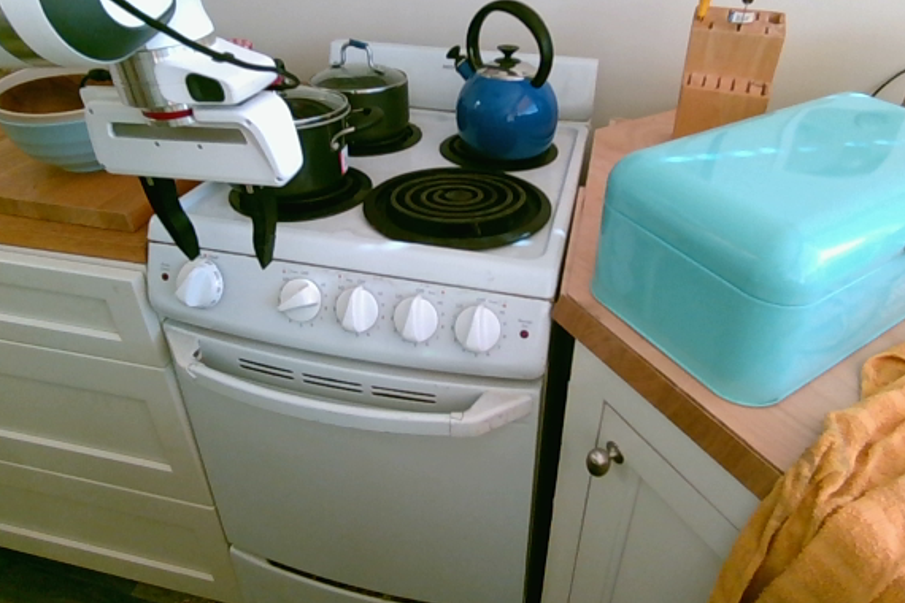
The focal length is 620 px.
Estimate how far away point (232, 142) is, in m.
0.53
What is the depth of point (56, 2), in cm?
37.0
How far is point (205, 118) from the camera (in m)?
0.52
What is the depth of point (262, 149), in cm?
52.2
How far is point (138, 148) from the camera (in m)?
0.56
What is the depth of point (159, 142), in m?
0.55
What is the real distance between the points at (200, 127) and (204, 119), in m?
0.01
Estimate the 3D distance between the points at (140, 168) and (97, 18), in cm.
21.2
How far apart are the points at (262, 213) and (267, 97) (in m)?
0.11
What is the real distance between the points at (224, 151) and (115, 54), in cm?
13.2
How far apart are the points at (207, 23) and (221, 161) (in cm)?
11.4
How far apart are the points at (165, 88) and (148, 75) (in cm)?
1.5
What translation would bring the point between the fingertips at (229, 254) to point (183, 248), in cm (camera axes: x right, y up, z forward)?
-4.5, 0.6, -0.3
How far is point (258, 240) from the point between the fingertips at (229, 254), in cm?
5.6
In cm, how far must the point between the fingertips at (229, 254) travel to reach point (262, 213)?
7.9
